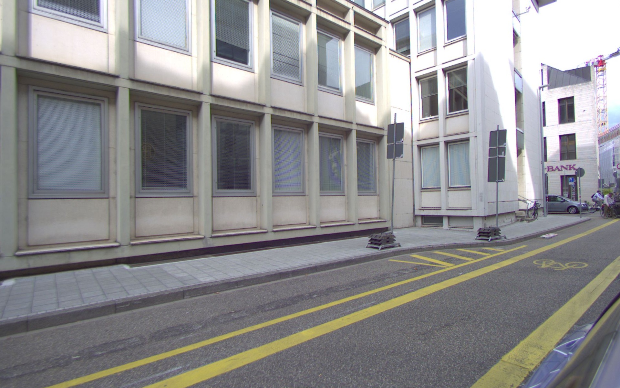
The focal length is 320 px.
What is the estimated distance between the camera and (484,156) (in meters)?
13.3

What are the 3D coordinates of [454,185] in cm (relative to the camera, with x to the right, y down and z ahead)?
(672, -22, 1452)

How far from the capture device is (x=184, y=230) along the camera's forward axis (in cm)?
843

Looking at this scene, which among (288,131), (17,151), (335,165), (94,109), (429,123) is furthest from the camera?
(429,123)

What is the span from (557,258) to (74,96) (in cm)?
1171

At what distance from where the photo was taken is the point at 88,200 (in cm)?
714

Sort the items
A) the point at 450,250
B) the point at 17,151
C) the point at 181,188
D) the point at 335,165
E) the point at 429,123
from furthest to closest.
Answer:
the point at 429,123
the point at 335,165
the point at 450,250
the point at 181,188
the point at 17,151

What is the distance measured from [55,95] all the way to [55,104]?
19 cm

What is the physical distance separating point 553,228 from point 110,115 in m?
17.4

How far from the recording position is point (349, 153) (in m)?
12.4

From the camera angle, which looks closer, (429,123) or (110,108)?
(110,108)

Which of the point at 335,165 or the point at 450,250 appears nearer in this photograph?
the point at 450,250

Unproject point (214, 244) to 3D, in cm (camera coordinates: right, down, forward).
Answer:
(-244, 139, 857)

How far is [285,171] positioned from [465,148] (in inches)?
337

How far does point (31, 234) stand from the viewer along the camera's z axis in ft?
21.3

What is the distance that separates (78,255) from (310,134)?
24.0 ft

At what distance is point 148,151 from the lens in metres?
13.0

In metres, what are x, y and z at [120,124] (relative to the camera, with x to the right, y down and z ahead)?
(-4.20, -1.44, 7.29)

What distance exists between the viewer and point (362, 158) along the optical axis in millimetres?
13676

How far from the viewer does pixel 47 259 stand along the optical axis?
21.0 feet

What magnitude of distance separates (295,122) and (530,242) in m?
8.90

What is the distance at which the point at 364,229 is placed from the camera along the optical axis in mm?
12731

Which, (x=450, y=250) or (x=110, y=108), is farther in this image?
(x=450, y=250)
